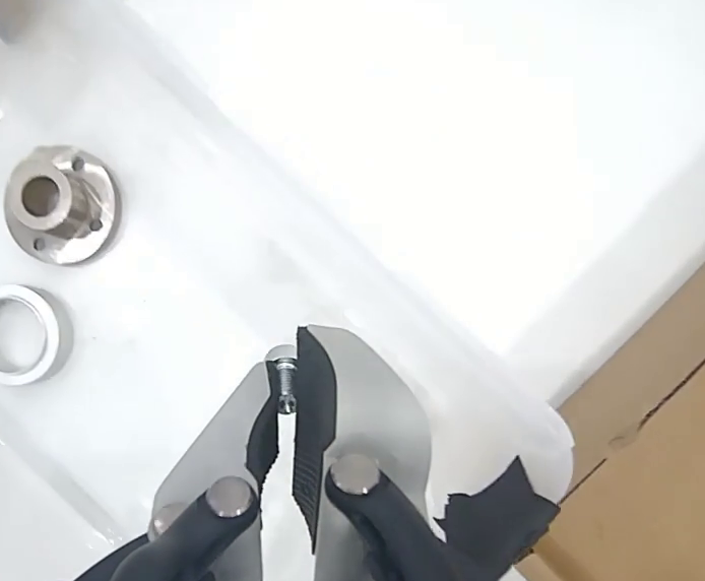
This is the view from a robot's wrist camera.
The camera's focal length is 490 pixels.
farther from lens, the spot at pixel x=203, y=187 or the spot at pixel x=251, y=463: spot at pixel x=203, y=187
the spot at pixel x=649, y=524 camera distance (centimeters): 25.0
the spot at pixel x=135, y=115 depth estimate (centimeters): 24.5
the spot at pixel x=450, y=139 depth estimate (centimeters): 25.9
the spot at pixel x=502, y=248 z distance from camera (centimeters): 25.8
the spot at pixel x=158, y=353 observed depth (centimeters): 23.9
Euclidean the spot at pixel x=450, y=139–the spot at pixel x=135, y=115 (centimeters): 16.1
